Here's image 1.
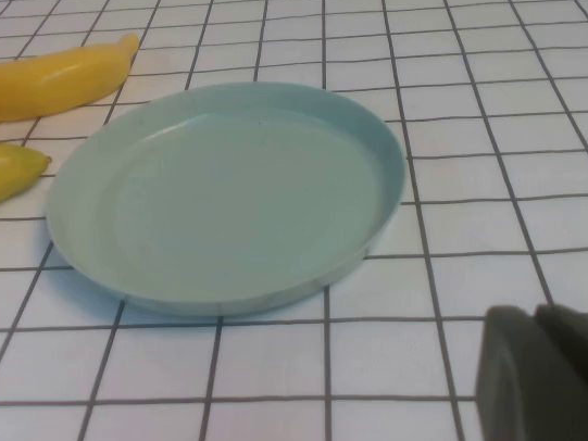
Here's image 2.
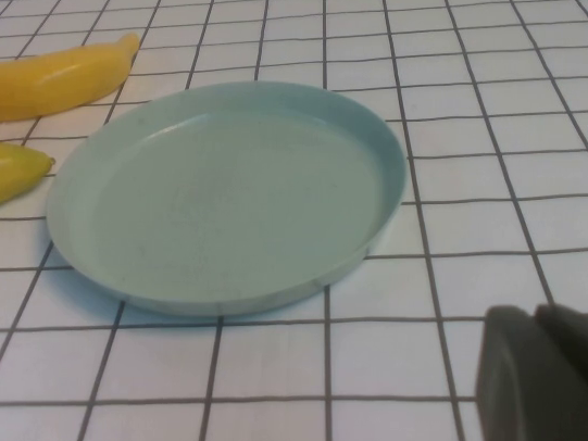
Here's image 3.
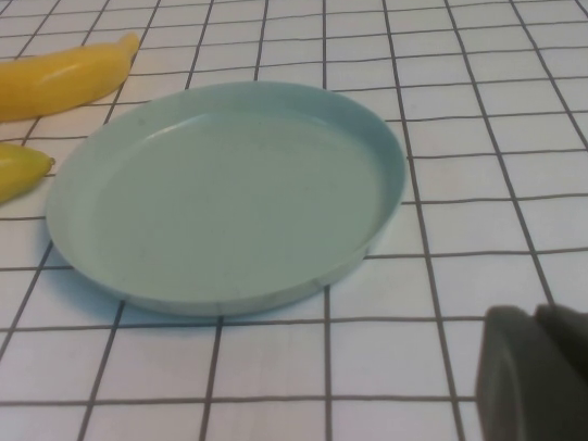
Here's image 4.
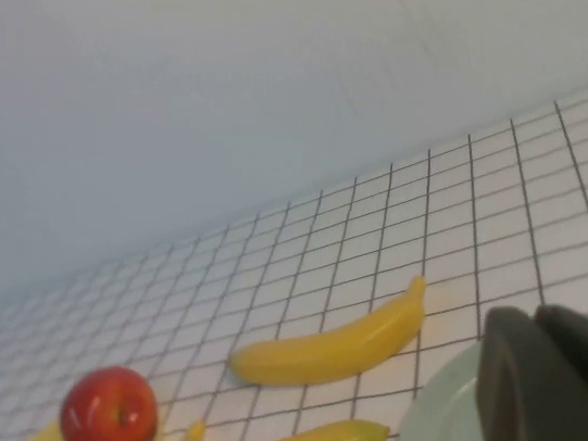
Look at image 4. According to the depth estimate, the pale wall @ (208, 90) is 83.3 cm from the camera.
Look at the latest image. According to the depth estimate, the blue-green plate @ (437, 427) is 45.2 cm from the camera.
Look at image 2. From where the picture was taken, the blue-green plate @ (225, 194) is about 37.3 cm away.
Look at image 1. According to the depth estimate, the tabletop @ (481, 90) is 44.3 cm from the camera.
